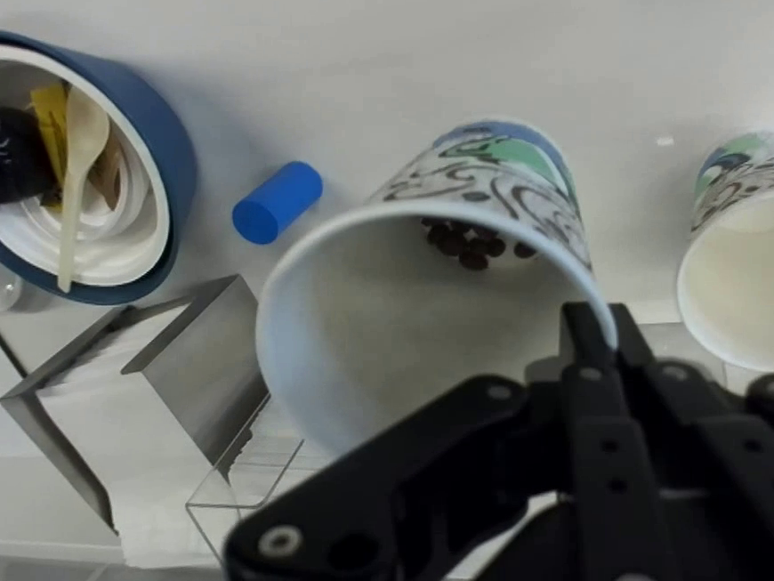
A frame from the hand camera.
depth of the blue bowl (millimetres) ... 390
depth of the metal napkin holder (millimetres) ... 435
depth of the blue cylinder (millimetres) ... 379
width of the blue cylinder in scene (millimetres) ... 28
Euclidean distance the metal napkin holder seen at [192, 376] to the blue bowl seen at [166, 154] (millimetres) ... 148
